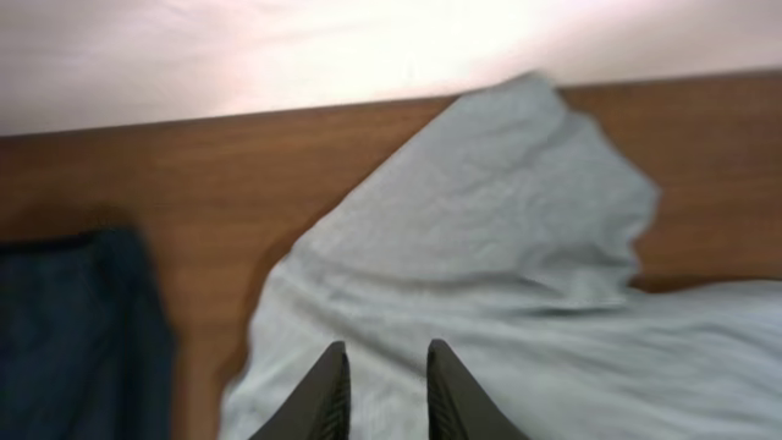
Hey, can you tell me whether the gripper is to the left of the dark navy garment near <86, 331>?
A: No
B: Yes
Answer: A
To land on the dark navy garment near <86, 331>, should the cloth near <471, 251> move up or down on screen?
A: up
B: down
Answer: B
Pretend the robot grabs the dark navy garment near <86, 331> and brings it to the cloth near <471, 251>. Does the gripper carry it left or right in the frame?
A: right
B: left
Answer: A
